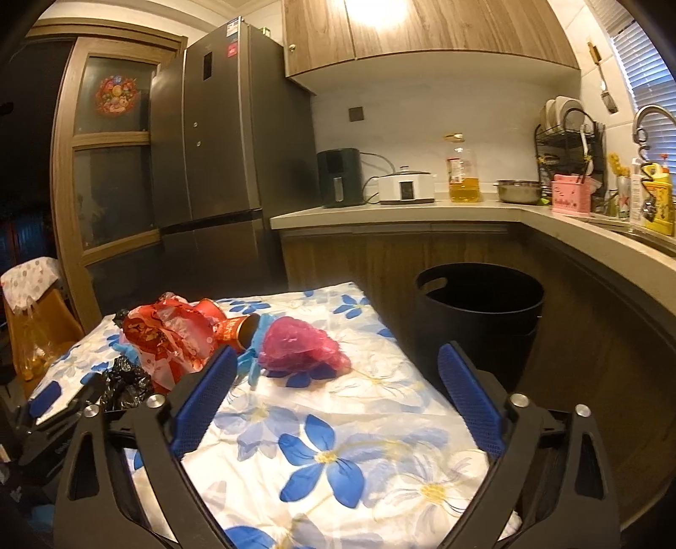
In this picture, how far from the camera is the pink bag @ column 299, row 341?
about 29.5 cm
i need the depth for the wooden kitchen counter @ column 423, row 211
about 84.6 cm
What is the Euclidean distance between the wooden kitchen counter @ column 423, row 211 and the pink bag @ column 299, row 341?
about 71.5 cm
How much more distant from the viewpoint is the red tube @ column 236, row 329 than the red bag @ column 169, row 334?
about 7.2 cm
